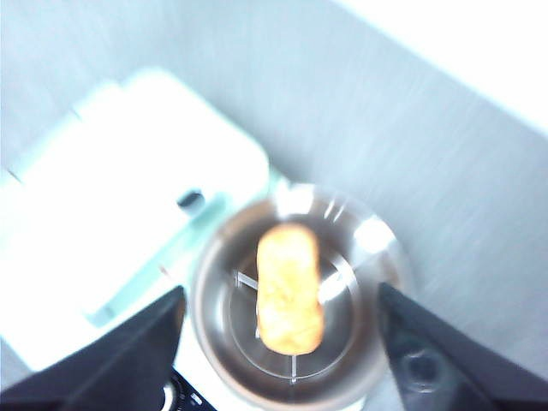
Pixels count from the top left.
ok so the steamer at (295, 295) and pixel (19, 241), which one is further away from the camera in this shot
Pixel (19, 241).
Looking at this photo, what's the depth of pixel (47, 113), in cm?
Depth: 46.7 centimetres.
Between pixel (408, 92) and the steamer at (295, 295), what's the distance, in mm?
349 millimetres or so.
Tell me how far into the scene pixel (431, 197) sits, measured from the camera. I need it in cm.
45.1 centimetres.
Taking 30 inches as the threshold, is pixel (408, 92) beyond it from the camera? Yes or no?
no
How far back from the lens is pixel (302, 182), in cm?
It's about 45.2 centimetres away.
